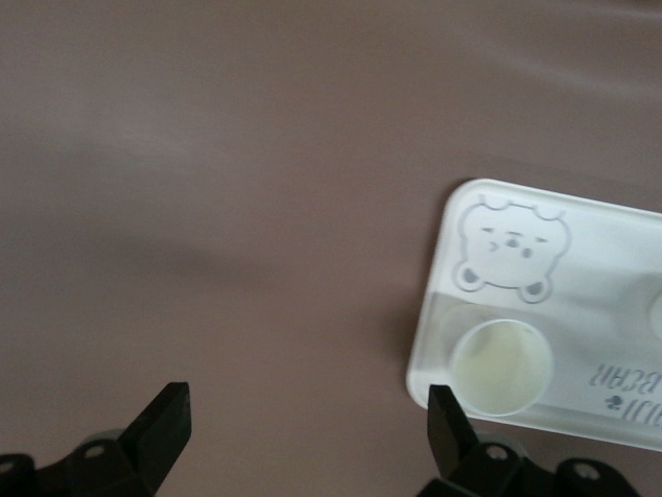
is the camera less than 20 in away from the tray near [603, 238]
True or false? It may not be in the frame, in which case answer "not visible".
True
